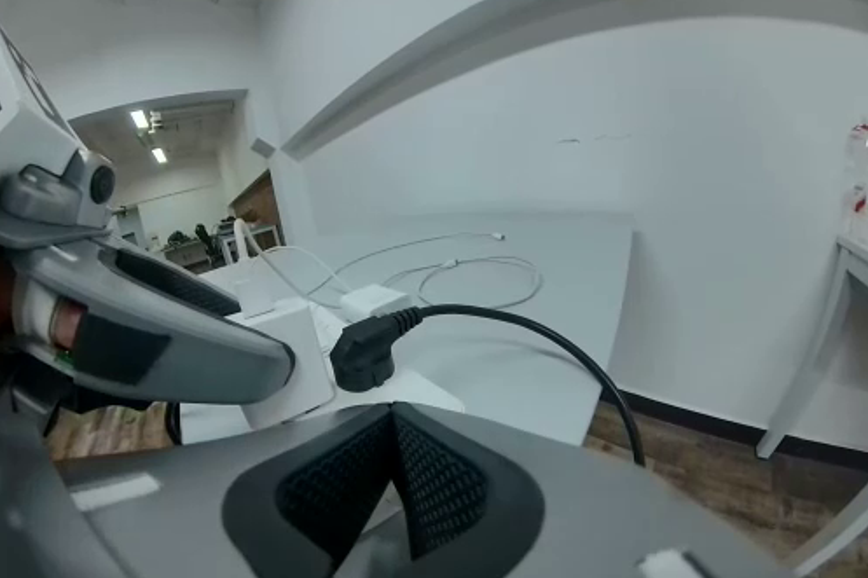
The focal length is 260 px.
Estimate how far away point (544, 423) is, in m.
0.124
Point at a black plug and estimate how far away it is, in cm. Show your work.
Location: (360, 357)
Endpoints: (348, 390), (386, 315)
Size in the image = sqrt((386 - 348)^2 + (390 - 315)^2) = 84 px
Physical size ≈ 4.8 cm
Distance = focal length * physical size / size in the image = 260 * 4.8 / 84 = 14.9 cm
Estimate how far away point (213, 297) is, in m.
0.121
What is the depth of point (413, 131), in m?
1.214
